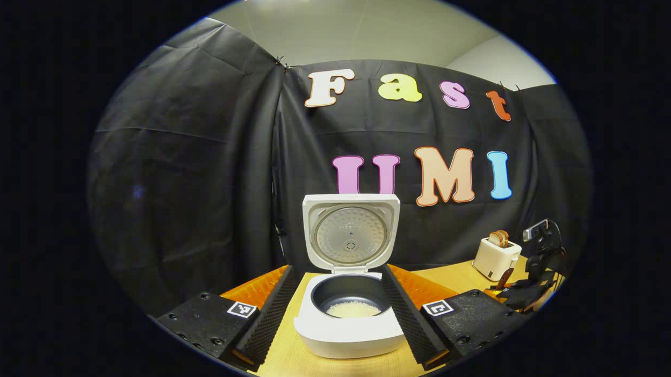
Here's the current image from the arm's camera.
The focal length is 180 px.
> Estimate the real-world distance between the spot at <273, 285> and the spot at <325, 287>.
Estimated: 33.6 centimeters.
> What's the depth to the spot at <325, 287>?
Depth: 37.2 centimeters.
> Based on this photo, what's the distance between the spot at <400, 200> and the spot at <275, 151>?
Roughly 64.7 centimeters in a straight line.
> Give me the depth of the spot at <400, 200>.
Maybe 74.4 centimeters.
